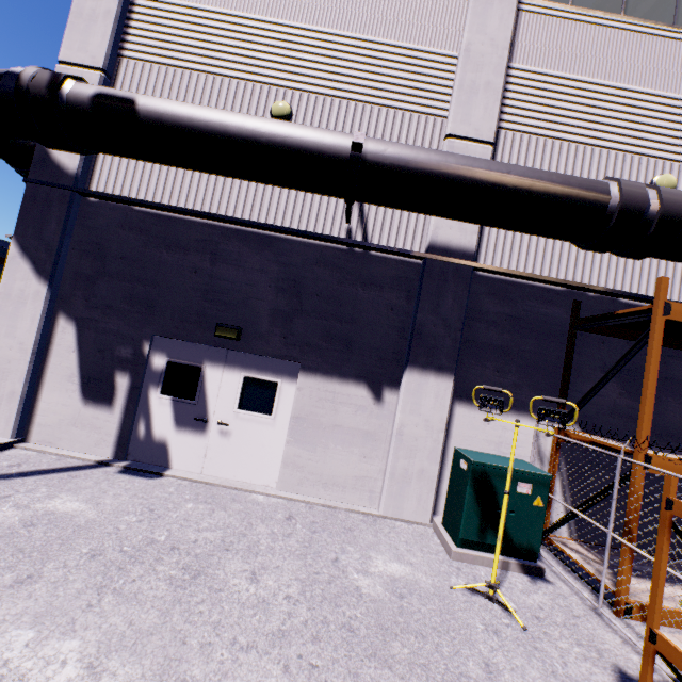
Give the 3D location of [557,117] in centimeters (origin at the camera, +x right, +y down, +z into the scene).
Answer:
(453, -466, 712)

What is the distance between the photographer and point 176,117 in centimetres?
538

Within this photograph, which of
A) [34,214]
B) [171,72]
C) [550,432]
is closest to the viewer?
[550,432]

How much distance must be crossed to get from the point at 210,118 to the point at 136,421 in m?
5.62

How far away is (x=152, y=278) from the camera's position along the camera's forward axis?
22.4ft

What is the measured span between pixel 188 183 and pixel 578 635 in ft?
31.1

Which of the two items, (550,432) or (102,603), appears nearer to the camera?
(102,603)

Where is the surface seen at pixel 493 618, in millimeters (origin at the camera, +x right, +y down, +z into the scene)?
(1859, 3374, 4145)

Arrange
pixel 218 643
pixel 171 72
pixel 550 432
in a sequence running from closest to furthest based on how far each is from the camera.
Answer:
pixel 218 643, pixel 550 432, pixel 171 72

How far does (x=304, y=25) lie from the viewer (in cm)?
720

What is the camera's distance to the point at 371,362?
6762 mm

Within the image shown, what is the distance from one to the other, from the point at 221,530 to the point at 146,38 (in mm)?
9619

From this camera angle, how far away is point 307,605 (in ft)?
12.4

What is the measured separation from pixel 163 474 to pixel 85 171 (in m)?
6.23

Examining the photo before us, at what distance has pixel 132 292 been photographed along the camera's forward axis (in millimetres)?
6801

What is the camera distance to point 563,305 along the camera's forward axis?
271 inches

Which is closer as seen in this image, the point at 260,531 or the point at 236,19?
the point at 260,531

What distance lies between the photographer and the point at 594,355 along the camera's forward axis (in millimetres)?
6816

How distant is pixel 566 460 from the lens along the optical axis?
668 centimetres

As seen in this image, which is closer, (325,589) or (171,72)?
(325,589)

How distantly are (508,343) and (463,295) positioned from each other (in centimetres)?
136

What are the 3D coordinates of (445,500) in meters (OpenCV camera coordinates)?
(1.91, 2.91, 6.22)

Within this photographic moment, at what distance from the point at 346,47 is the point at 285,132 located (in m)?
3.52
